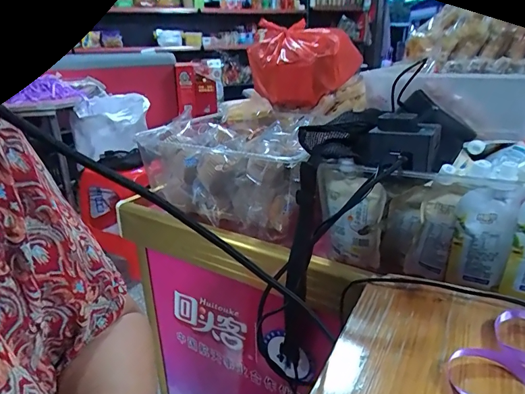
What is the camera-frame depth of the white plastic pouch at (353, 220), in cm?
49.0
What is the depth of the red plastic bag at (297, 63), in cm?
81.5
